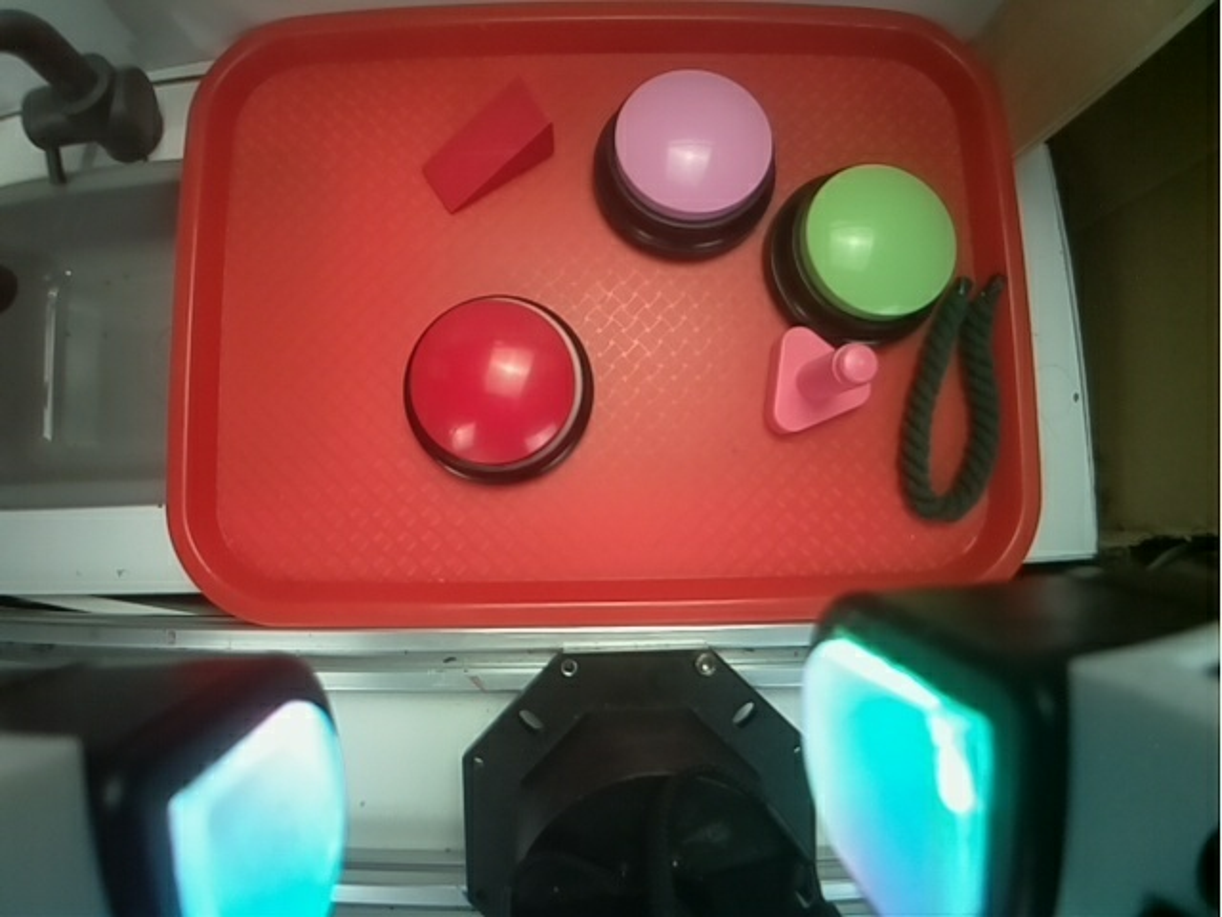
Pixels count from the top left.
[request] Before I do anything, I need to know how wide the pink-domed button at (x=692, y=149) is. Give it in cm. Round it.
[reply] 7 cm
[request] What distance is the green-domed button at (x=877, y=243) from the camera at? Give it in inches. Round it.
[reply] 11 in
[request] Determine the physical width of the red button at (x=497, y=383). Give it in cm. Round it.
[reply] 7 cm
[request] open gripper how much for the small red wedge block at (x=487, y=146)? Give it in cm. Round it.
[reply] 3 cm
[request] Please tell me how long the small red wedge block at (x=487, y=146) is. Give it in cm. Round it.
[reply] 6 cm
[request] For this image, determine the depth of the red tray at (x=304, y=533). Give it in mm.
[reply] 293 mm
